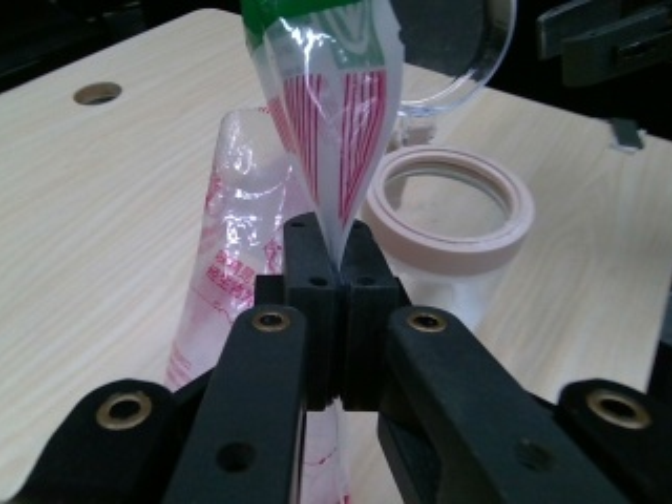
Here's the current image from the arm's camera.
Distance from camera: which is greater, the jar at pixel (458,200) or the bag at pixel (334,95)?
The jar.

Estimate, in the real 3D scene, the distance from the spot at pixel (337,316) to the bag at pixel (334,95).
4.4 centimetres.

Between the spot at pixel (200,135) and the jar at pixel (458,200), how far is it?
26.2 centimetres.

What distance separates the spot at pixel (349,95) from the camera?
9.3 centimetres.

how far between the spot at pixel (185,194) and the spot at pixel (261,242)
23.2 centimetres.

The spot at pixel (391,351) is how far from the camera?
7.7 centimetres.

